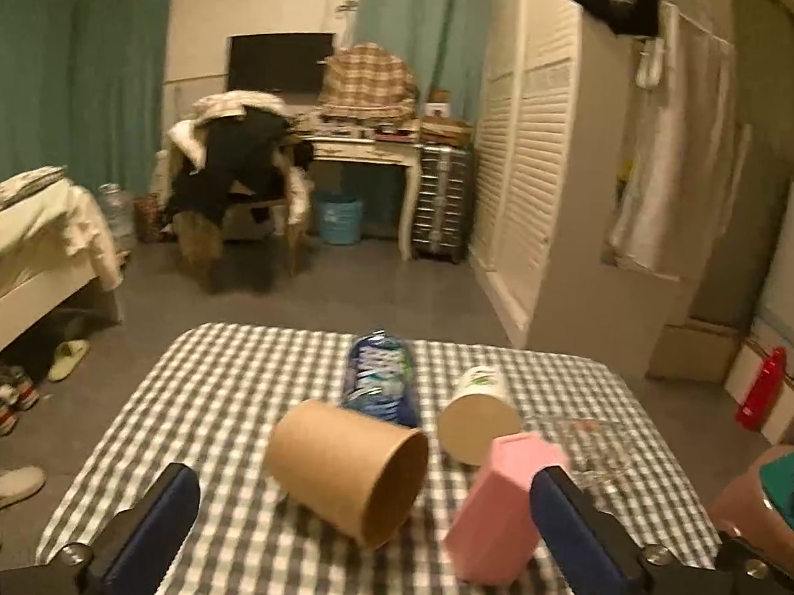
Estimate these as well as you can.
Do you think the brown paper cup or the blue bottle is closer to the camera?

The brown paper cup

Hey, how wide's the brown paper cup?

Approx. 2.9 inches

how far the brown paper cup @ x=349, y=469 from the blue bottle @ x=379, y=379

Approx. 4.4 inches

